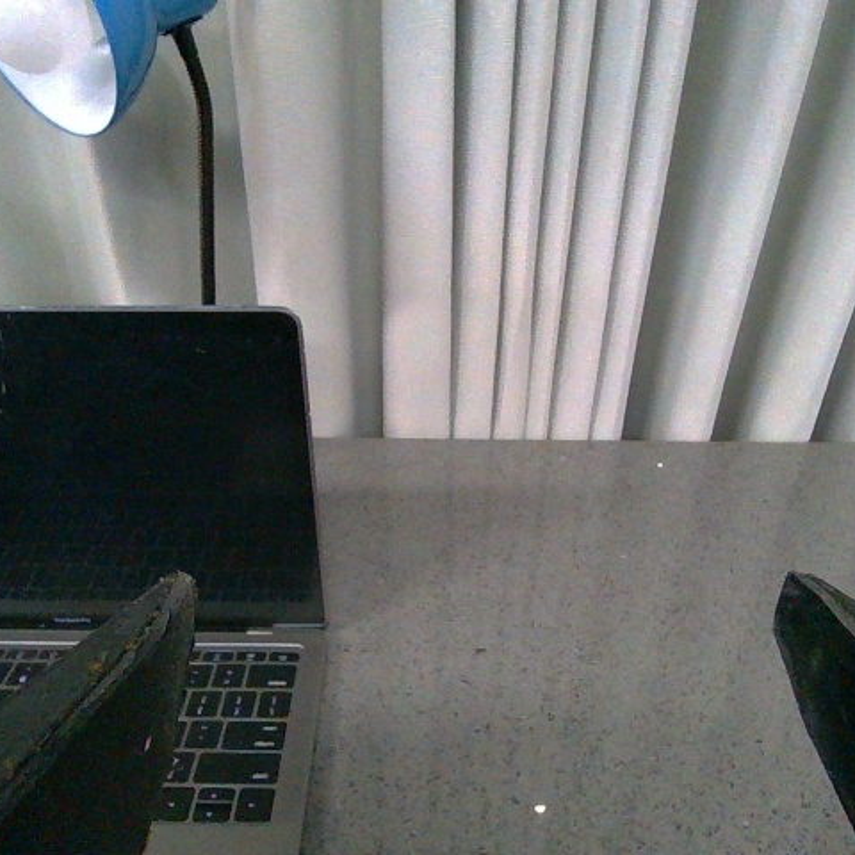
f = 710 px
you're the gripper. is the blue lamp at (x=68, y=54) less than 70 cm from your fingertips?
yes
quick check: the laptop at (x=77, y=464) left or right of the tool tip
left
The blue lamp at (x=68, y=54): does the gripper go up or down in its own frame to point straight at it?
up
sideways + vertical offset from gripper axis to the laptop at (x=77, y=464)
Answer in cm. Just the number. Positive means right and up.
[-18.2, -12.3]
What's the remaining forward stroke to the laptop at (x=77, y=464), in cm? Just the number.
22.8
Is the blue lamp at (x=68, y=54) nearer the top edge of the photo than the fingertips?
yes
